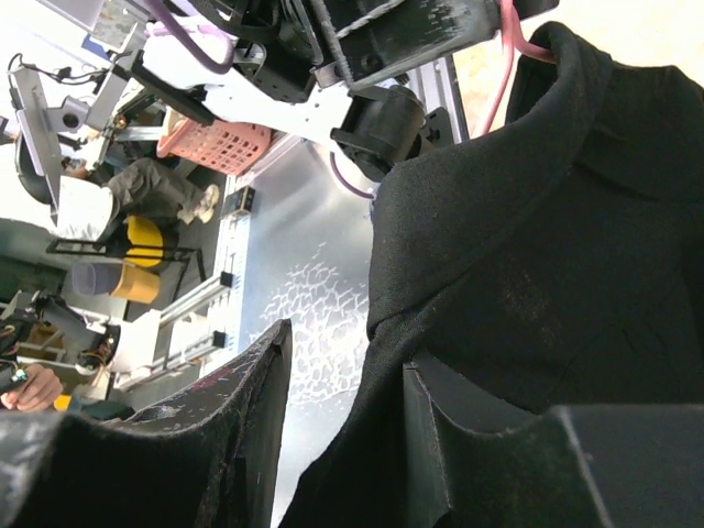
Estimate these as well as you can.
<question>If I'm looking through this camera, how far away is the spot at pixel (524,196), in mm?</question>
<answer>I'd estimate 110mm.</answer>
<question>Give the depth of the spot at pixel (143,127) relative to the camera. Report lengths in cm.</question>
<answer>Somewhere near 269.4cm.</answer>
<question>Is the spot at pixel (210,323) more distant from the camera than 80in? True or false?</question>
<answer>false</answer>
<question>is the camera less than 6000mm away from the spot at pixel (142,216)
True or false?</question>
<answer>true</answer>
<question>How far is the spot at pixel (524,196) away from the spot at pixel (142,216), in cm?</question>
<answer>They're about 366.0cm apart.</answer>
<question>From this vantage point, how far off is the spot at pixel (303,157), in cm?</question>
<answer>Approximately 79.0cm.</answer>
